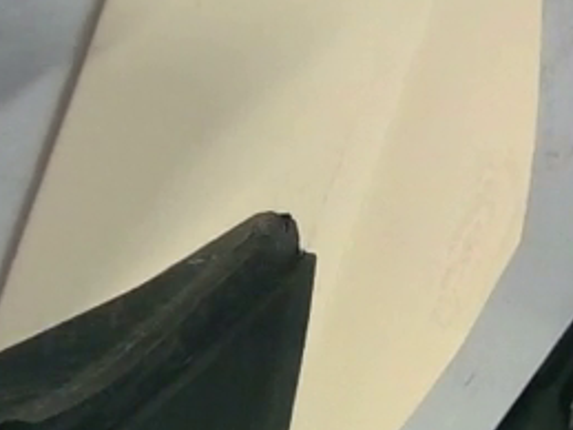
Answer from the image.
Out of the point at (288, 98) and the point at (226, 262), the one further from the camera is the point at (288, 98).
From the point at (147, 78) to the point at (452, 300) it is 7 inches.
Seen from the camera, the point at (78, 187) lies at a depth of 8 inches.
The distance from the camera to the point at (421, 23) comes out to 10 inches.
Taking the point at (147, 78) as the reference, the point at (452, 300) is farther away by 6 inches.
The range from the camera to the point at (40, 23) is 7 inches.
